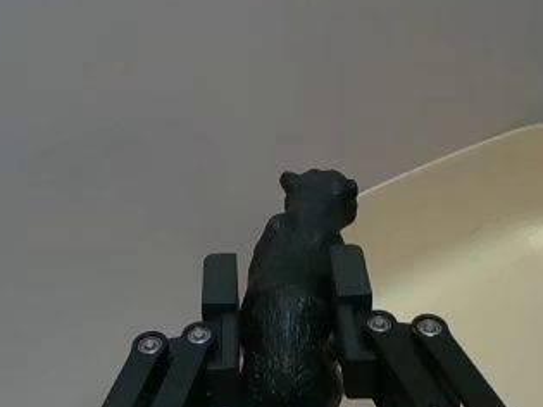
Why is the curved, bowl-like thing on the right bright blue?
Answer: It isn't blue; it's a pale creamy yellow.
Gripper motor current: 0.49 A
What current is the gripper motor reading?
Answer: 0.49 A
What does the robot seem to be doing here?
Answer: It seems to be gripping a dark animal figurine to pick it up or move it.
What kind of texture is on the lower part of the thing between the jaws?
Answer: Rough, fur-like grooves
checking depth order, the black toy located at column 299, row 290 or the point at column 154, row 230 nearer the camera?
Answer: The black toy located at column 299, row 290.
